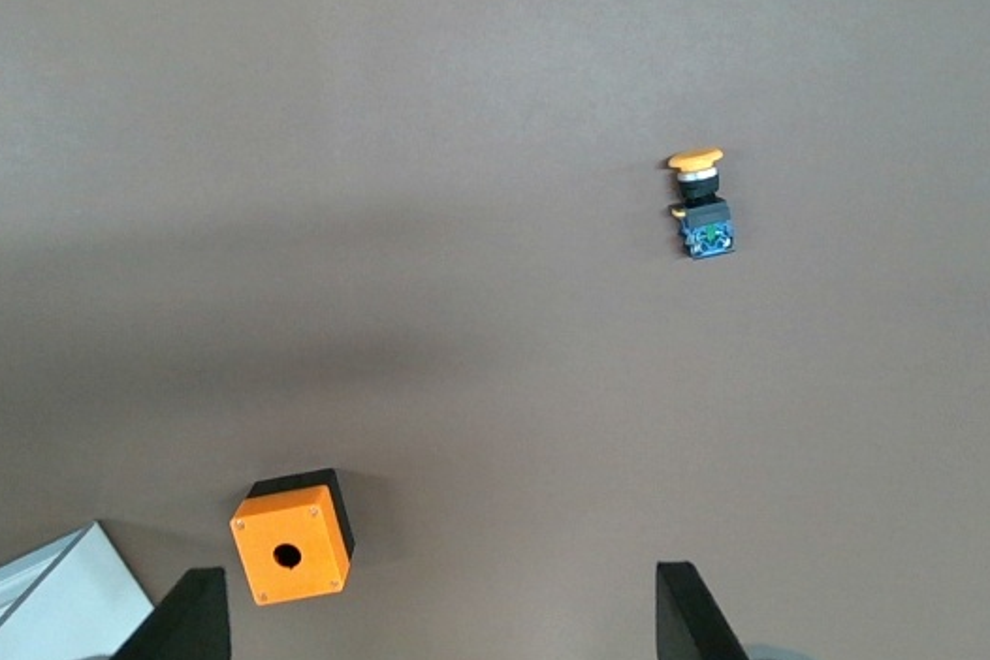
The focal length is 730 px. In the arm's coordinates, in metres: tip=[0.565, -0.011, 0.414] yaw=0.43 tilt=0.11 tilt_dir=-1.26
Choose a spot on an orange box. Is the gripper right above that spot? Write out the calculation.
Orange box: pixel (290, 527)
Where the gripper would land: (477, 268)
Offset right in the picture: about -0.145 m
Offset up in the picture: about -0.189 m
Picture right, in the arm's axes = (cos(yaw), sin(yaw)) = (cos(0.43), sin(0.43)) = (0.909, 0.417)
Picture up, in the arm's axes = (-sin(yaw), cos(yaw)) = (-0.417, 0.909)
Move = offset right * picture right + offset up * picture up = -0.145 * (0.909, 0.417) + (-0.189) * (-0.417, 0.909) = (-0.053, -0.232) m
Goal = tip + move = (0.565, -0.011) + (-0.053, -0.232) = (0.512, -0.243) m
Length of the move = sqrt((-0.053)^2 + (-0.232)^2) = 0.238 m
Lined up (within 0.02 m)? 0.238 >= 0.02, so no
